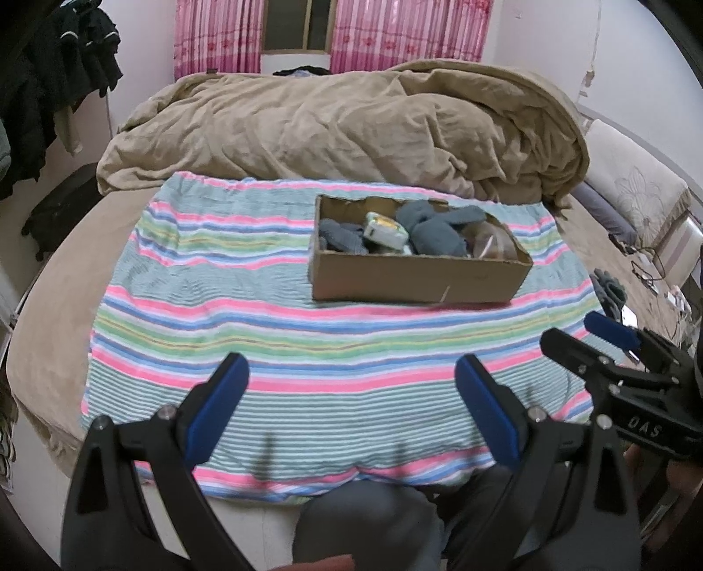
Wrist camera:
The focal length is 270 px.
**Which is more close to camera, the point at (x=471, y=70) or the point at (x=397, y=341)?**
the point at (x=397, y=341)

**If I'm looking through this camera, how far away is the point at (x=366, y=307), in m?**
0.277 meters

**Guess how far the point at (x=255, y=246) is from the lens. [m]**
0.358 meters

**What distance is the point at (x=451, y=277) from the camera at, in m?**
0.264 meters

**How far is the point at (x=487, y=358) from me, looking through this camera, in m?**
0.255 meters

**What's the camera's distance to the point at (x=341, y=161), in m?**
0.459 meters

**Q: distance between the point at (x=397, y=341) and the point at (x=255, y=246), in m?**
0.233 meters

**Please give distance of the point at (x=341, y=161) from the point at (x=451, y=277). [m]**
0.317 meters

